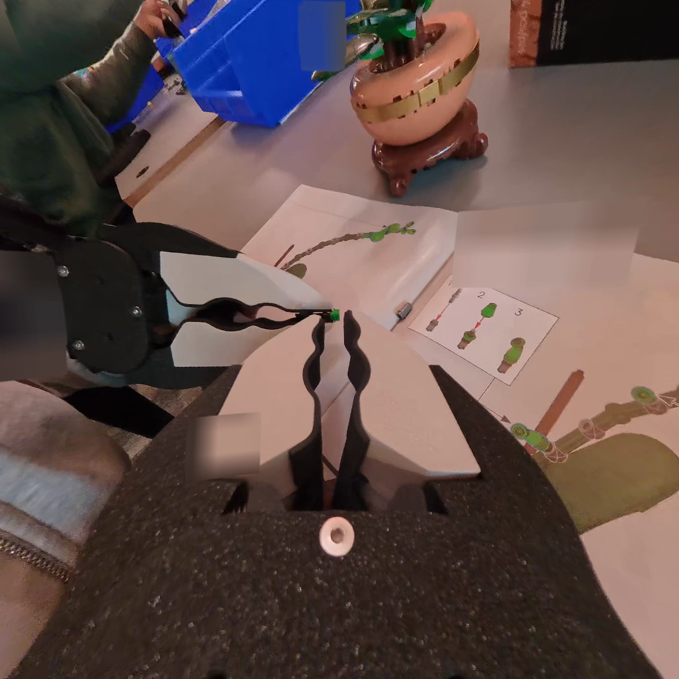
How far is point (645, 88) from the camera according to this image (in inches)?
6.98

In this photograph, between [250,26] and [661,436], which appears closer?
[661,436]

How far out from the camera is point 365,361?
0.095 metres

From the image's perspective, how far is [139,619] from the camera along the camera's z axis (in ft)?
0.133

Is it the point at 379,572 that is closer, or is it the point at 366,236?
the point at 379,572

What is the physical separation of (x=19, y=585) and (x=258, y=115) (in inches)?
19.80

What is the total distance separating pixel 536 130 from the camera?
19.9 cm

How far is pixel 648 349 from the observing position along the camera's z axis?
4.59 inches

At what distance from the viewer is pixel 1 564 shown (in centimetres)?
12.7

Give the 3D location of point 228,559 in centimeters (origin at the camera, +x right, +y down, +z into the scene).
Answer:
(-1.8, 3.6, 4.6)

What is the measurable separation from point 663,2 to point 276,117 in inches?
15.17

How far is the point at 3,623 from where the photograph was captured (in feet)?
0.385

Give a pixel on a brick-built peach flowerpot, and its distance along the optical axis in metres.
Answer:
(415, 106), 0.173 metres

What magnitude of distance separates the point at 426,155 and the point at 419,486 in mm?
218

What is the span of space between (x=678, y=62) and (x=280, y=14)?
0.391 m

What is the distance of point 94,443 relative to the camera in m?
0.207

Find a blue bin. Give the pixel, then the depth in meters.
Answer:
(238,73), 0.345 meters

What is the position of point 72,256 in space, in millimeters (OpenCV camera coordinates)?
(-139, -43, 148)

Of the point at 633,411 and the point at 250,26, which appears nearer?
the point at 633,411

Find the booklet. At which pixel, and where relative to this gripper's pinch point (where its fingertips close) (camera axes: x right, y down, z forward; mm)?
[367,250], offset (22, -56, 70)
